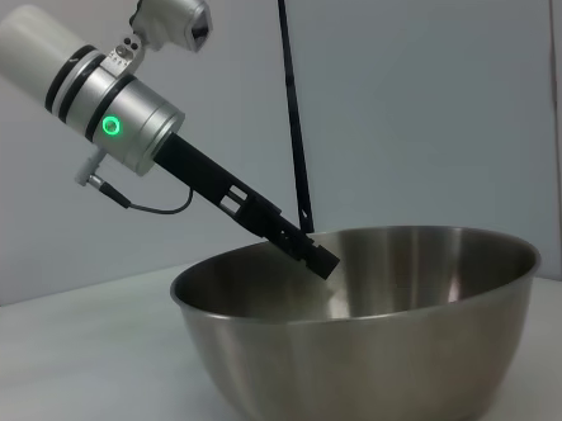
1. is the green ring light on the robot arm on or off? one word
on
2. Say the depth of the spot at (434, 156). Answer in centimeters. Leave out the unit.
83.8
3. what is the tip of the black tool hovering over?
the metal bowl
4. I need the actual distance from the pale panelled wall at (410, 80) to the spot at (149, 216), not the on-screen one. Answer in centimeters. Leave out the unit.
37.9
5. How far does the pale panelled wall at (410, 80) lie from the point of view of this shot in centimeters? Leave out the unit.
84.9
6. For this photo, is the spot at (97, 6) or the spot at (4, 373) closer to the camera?
spot at (4, 373)
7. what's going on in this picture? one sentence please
a white and silver robot arm with a black tool on its end is reaching over a big metal bowl on a white surface, with a pale wall behind.
